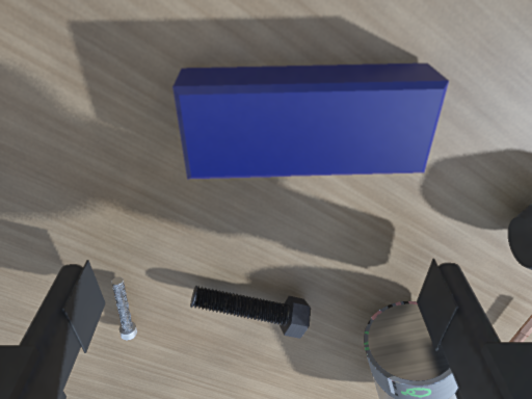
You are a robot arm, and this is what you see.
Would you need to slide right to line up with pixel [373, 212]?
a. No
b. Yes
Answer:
b
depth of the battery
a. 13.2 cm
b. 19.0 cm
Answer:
a
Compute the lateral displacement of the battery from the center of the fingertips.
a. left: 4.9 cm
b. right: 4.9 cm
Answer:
b
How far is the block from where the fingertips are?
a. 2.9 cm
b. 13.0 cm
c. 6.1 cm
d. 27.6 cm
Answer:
c
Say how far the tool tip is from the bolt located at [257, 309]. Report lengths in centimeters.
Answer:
1.5 cm
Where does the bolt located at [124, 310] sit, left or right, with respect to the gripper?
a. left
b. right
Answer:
a
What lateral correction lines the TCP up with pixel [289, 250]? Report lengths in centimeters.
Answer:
right: 1.0 cm
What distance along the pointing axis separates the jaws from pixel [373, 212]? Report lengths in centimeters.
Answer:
1.0 cm
